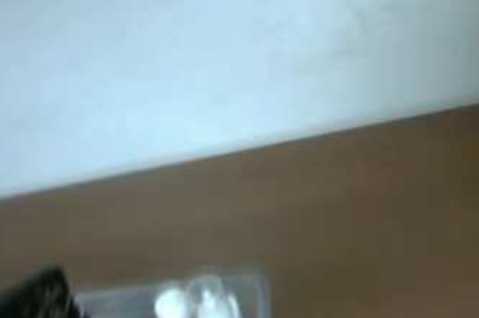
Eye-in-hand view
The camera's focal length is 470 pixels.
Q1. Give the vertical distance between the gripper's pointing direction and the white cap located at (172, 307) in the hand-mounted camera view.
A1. 23.9 centimeters down

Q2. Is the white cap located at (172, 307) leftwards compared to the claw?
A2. yes

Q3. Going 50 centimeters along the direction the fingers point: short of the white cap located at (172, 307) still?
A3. no

